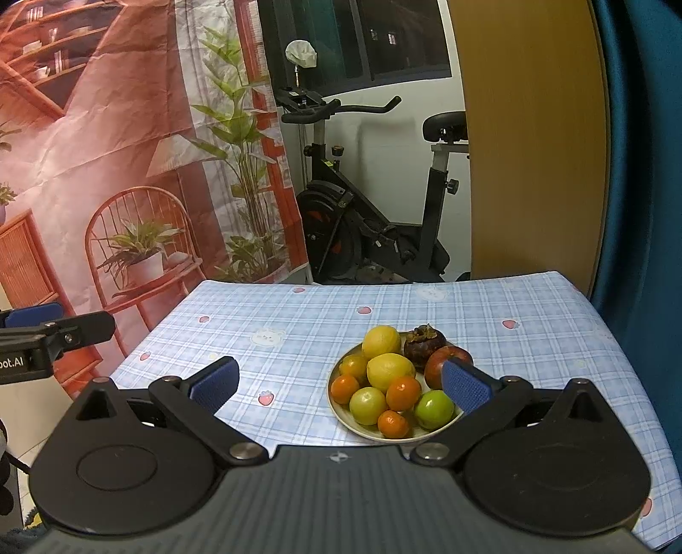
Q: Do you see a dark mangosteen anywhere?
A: Yes
